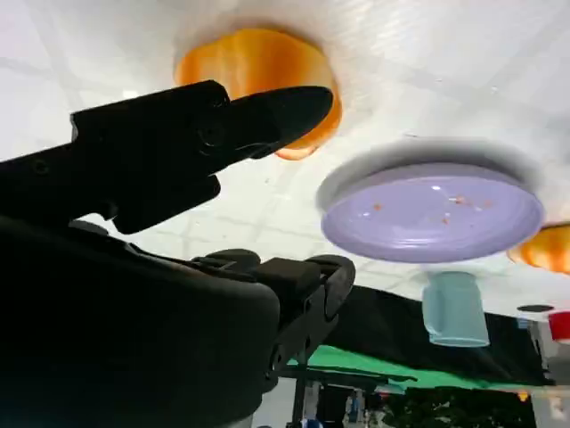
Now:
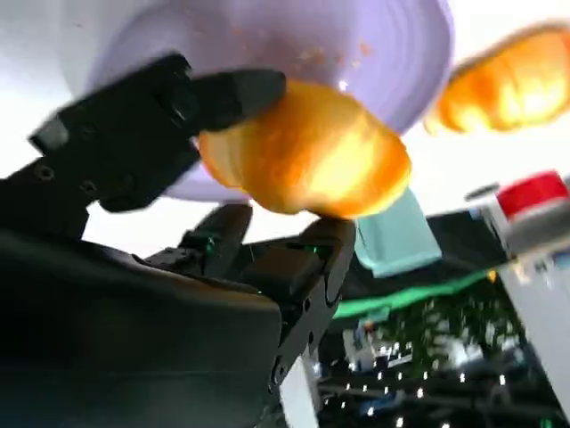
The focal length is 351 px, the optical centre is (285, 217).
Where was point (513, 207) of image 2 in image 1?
[563, 333]
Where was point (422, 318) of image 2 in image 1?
[431, 415]
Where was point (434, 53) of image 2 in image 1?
[528, 219]
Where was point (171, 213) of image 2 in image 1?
[308, 246]
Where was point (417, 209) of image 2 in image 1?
[478, 303]
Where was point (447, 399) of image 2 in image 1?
out of view
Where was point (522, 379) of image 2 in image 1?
out of view
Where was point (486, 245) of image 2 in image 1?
[525, 359]
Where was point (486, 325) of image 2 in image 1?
out of view
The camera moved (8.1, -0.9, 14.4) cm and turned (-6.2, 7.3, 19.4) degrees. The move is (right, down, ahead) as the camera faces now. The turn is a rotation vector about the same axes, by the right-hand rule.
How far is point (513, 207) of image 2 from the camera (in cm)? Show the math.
In image 1: (563, 333)
Lens distortion: small
Without the rotation = (563, 333) rotated by (6.2, -7.3, -19.4) degrees = (508, 204)
Disparity in x = 508 - 513 = -5 px, too small to triangulate
Estimated depth ≈ 56.3 cm
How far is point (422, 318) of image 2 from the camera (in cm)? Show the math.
In image 1: (431, 415)
Lens distortion: small
Without the rotation = (431, 415) rotated by (6.2, -7.3, -19.4) degrees = (422, 314)
Disparity in y = 314 - 318 = -4 px, too small to triangulate
Estimated depth ≈ 389.0 cm
